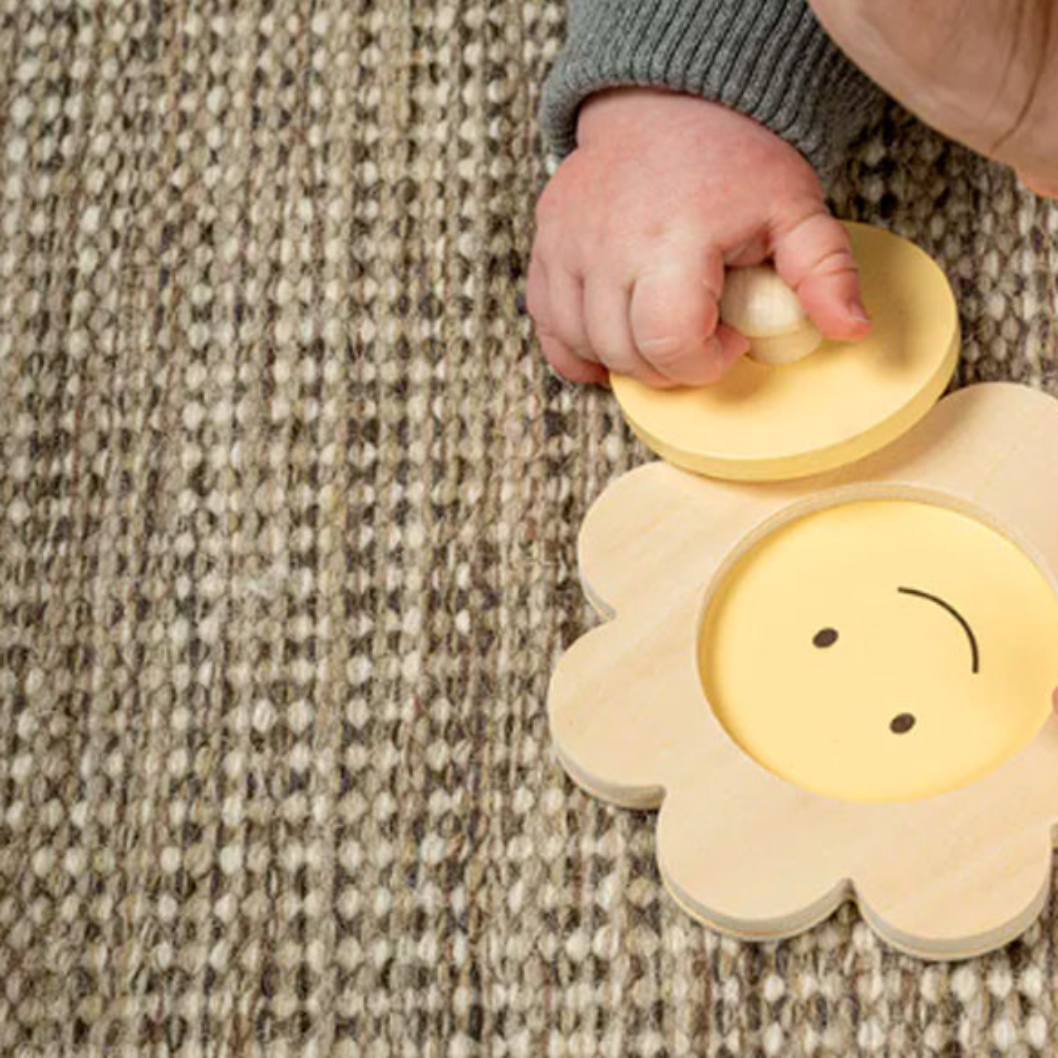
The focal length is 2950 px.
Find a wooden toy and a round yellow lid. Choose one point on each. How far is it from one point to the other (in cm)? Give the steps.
Wooden toy: at (863, 673), depth ≈ 52.5 cm
Round yellow lid: at (818, 384), depth ≈ 54.9 cm
Difference across the image ≈ 5.2 cm
Depth difference = 54.9 - 52.5 = 2.4 cm
Distance = sqrt(difference across the image^2 + depth difference^2) = sqrt(5.2^2 + 2.4^2) = 5.7 cm
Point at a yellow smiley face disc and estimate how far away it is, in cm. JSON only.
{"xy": [883, 651], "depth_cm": 52.8}
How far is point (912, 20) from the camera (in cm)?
44.8
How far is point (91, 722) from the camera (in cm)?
54.1
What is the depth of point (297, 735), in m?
0.54
